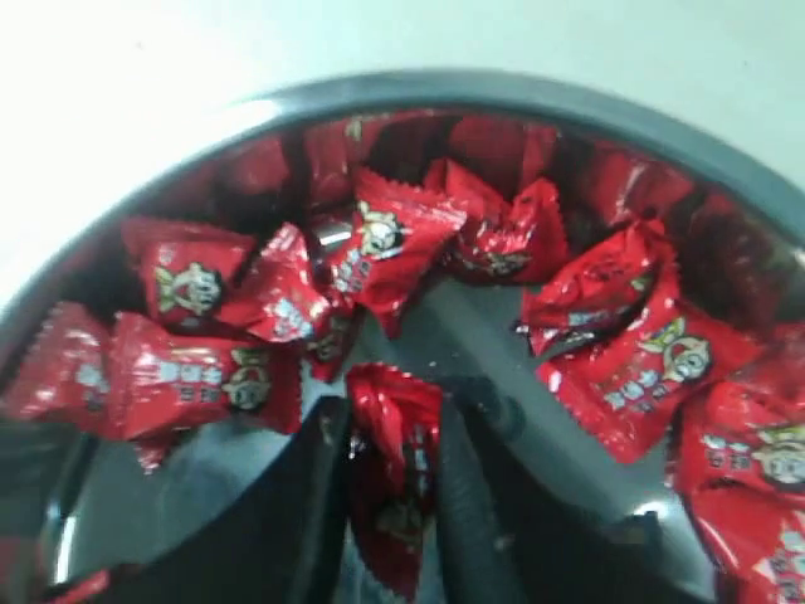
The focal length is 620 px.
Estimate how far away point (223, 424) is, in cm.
16.1
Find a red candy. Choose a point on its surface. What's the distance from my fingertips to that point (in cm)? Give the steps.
Where the fingertips would meet: pixel (397, 440), depth: about 12.0 cm
Red candy: pixel (398, 408), depth: about 10.8 cm
Forward = object depth - fingertip depth = 10.8 - 12.0 = -1.2 cm
Right of the fingertips: about 0.0 cm
Down from the fingertips: about -0.9 cm
Straight-line distance = sqrt(forward^2 + right^2 + down^2) = sqrt((-1.2)^2 + 0.0^2 + (-0.9)^2) = 1.5 cm
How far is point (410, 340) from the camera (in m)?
0.162
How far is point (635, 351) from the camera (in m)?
0.141
